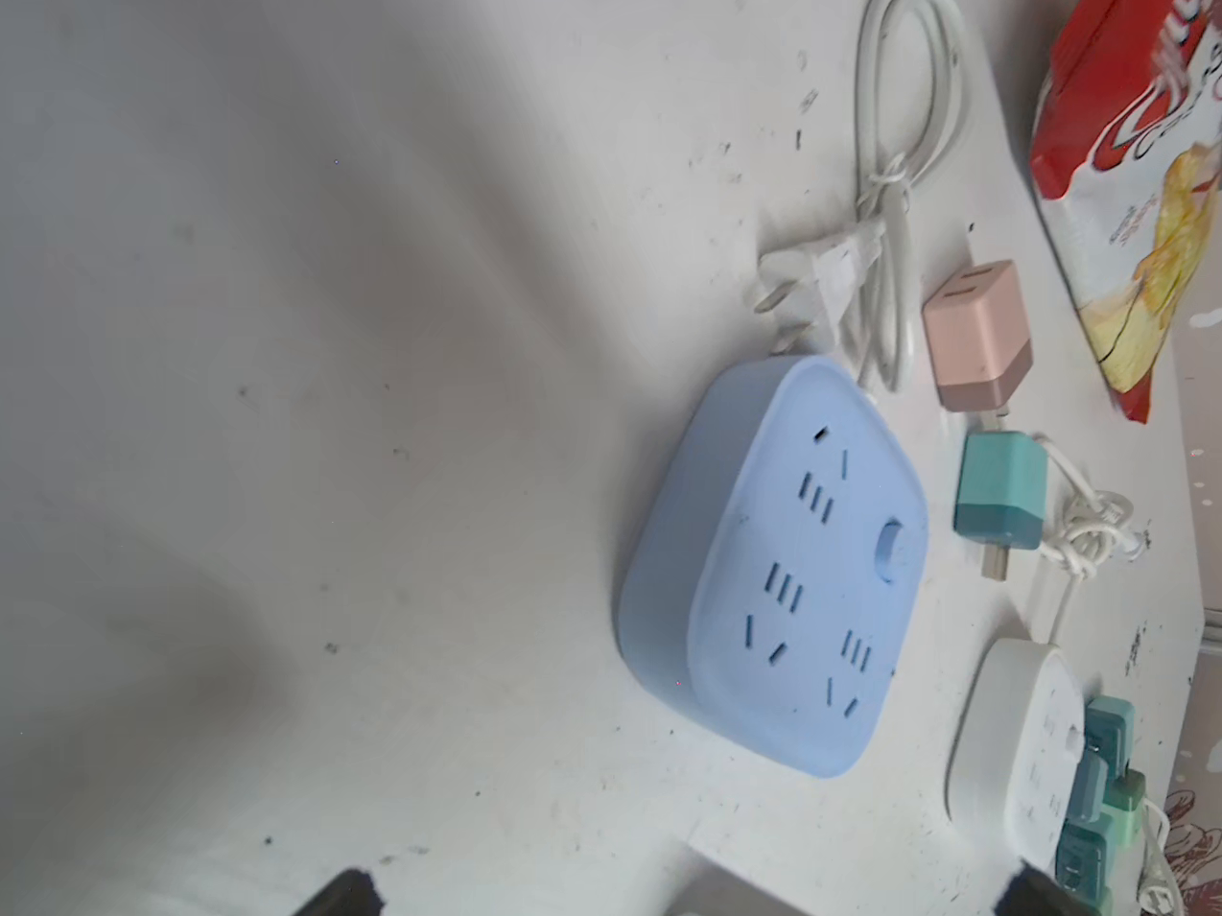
Could you tell me whether the teal plug located at (998, 514) would fit into a gap 80 millimetres wide? Answer in JSON.
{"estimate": true}
Who's farther from the camera here, the teal plug located at (998, 514) or the snack bag? Answer in JSON.
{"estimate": "snack bag"}
